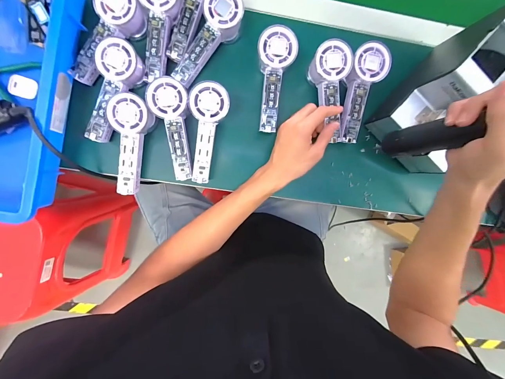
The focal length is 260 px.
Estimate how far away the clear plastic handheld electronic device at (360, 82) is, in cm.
40.8
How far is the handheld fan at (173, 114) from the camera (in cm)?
39.0
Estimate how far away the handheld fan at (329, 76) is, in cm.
40.7
